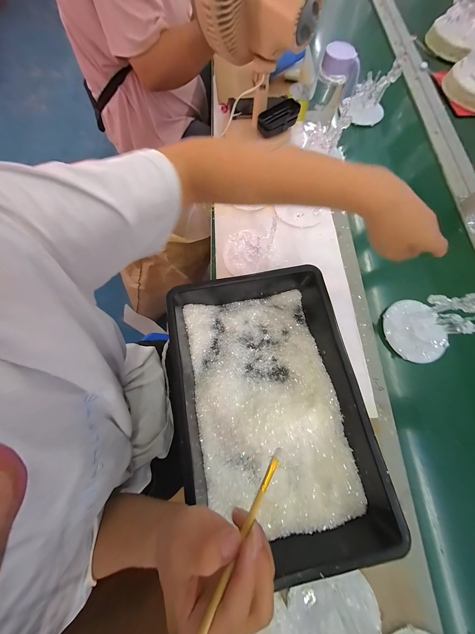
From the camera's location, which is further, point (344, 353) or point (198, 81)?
point (198, 81)

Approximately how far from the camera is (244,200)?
0.881 ft

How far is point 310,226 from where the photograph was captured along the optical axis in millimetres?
492

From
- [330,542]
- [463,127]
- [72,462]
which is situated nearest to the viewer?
[72,462]

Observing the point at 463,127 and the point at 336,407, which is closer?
the point at 336,407

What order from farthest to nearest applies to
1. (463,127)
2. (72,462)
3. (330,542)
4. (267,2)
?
(463,127) → (267,2) → (330,542) → (72,462)

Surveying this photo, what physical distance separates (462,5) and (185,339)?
4.390 ft

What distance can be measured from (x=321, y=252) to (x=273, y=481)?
1.512 feet

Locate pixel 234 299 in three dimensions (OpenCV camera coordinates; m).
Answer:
(-0.007, -0.037, 0.426)

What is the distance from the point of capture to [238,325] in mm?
414

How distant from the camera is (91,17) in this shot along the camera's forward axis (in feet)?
1.674

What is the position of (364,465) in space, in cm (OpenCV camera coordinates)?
(19.4, 22.8, 31.1)

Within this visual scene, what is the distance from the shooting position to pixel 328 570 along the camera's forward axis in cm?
24.7

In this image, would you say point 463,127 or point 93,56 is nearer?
point 93,56

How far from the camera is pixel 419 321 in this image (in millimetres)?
418

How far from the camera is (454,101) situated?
67.6 centimetres

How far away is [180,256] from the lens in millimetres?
682

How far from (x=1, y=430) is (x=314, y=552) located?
36.9cm

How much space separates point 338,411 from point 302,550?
0.606ft

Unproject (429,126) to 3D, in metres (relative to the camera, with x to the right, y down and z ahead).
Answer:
(0.590, -0.584, 0.623)

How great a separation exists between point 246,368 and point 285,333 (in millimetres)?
106

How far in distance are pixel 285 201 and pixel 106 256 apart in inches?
9.21

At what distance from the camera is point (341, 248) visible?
48.2cm
